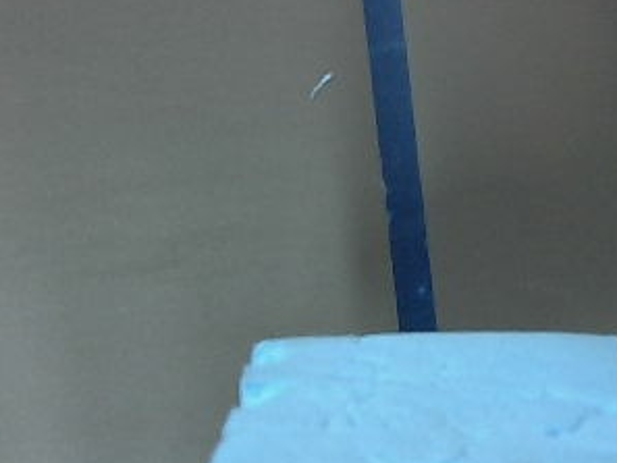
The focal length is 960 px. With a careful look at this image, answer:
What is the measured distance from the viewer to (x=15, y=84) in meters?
0.258

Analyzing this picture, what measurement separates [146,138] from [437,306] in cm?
8.9

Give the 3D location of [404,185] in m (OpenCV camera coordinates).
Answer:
(0.025, -0.012, 0.253)

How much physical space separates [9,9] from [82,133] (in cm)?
3.7

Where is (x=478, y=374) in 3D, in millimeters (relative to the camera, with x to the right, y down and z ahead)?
(27, 22, 149)

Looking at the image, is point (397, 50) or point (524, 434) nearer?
point (524, 434)

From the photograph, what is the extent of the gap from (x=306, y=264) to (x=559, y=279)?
68 millimetres

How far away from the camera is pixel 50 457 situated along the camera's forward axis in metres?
0.270

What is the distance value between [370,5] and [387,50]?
1.3 centimetres

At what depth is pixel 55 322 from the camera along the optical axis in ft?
0.869

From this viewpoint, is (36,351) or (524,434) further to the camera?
(36,351)

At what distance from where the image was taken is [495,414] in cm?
13.4

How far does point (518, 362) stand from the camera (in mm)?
154

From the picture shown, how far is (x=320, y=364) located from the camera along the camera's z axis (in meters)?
0.156

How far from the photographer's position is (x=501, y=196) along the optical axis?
0.251 m

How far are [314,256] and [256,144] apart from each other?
34mm

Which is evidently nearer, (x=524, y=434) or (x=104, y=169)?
(x=524, y=434)

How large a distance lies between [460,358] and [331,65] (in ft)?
0.380

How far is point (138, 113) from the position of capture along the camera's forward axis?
256mm

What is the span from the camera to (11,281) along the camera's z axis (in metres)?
0.264

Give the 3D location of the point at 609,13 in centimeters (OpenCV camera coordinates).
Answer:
(7.8, -5.6, 24.3)
